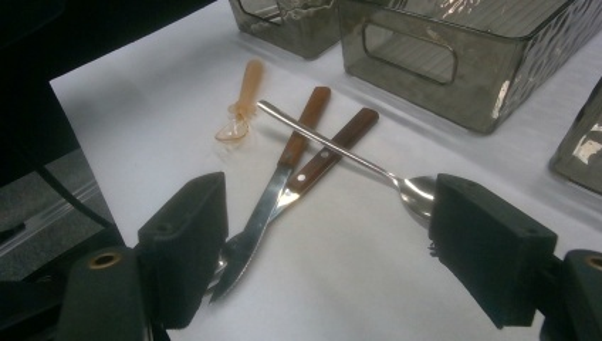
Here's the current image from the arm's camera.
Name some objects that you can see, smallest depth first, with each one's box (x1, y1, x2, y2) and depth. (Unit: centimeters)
- clear gray plastic bin: [549, 78, 602, 195]; 17.8 cm
- clear gray plastic bin: [339, 0, 602, 134]; 19.6 cm
- metal spoon: [257, 101, 436, 226]; 20.6 cm
- clear gray plastic bin: [230, 0, 341, 60]; 31.2 cm

